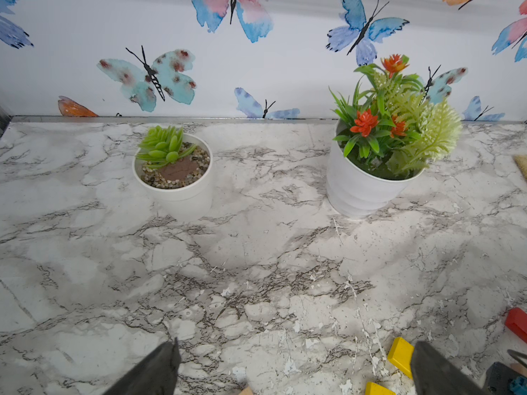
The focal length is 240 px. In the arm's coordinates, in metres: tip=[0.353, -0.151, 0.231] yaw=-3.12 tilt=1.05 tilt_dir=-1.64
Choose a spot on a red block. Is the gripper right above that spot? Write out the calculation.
Red block: pixel (521, 323)
Going straight down, the gripper lands at: (259, 371)
Error right in the image ~ 0.358 m
Error up in the image ~ 0.052 m
Image right, in the arm's axes = (cos(yaw), sin(yaw)) = (cos(-3.12), sin(-3.12)) = (-1.000, -0.022)
Image up, in the arm's axes = (-sin(yaw), cos(yaw)) = (0.022, -1.000)
Move = error right * image right + error up * image up = 0.358 * (-1.000, -0.022) + 0.052 * (0.022, -1.000) = (-0.357, -0.060) m
Target = tip + move = (0.353, -0.151) + (-0.357, -0.060) = (-0.004, -0.211) m
Length of the move = sqrt((-0.357)**2 + (-0.060)**2) = 0.362 m
Lined up (within 0.02 m)? 0.362 >= 0.02, so no
